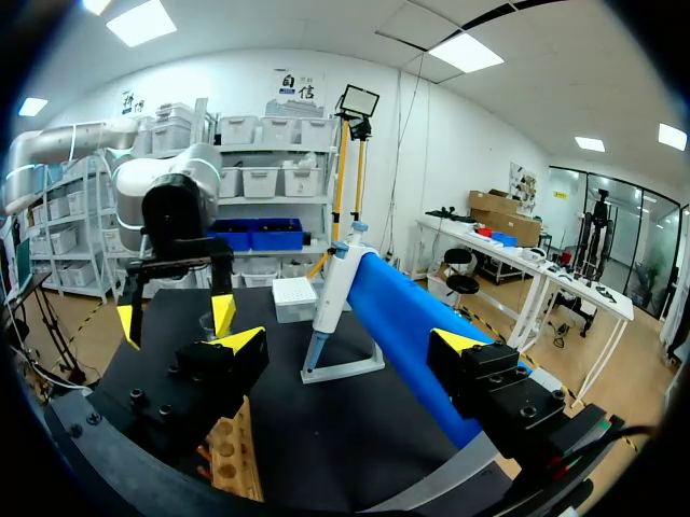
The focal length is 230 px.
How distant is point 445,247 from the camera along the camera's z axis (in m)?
2.962

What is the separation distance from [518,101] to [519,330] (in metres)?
2.927

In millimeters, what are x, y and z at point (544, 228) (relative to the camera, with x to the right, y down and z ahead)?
(4213, -489, 3545)

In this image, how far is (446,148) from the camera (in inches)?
103.02

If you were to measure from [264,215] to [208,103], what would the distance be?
139.3cm

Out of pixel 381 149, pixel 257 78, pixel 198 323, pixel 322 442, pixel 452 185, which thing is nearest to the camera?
pixel 322 442

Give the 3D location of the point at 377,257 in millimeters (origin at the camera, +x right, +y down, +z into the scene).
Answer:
(32, 7, 255)

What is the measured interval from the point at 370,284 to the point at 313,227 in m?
2.193

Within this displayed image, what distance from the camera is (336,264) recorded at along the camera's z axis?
255mm

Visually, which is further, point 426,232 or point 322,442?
point 426,232

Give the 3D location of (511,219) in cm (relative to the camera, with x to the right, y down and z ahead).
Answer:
(210.1, -42.1, 239.2)

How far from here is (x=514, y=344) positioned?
1.335m

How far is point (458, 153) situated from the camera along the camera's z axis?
270.2 centimetres

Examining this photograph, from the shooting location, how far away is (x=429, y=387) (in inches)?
5.19

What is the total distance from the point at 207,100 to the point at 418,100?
7.732 ft

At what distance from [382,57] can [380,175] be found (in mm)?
1457

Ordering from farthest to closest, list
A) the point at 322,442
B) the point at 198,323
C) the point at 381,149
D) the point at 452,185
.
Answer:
the point at 452,185
the point at 381,149
the point at 198,323
the point at 322,442

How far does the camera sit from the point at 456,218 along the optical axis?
6.794ft

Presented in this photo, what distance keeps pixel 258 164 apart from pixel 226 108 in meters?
0.747

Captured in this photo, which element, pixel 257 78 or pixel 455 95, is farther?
pixel 455 95

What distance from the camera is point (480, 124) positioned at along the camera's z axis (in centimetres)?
266.8

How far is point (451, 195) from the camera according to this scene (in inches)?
112.64

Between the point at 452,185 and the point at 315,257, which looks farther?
the point at 452,185
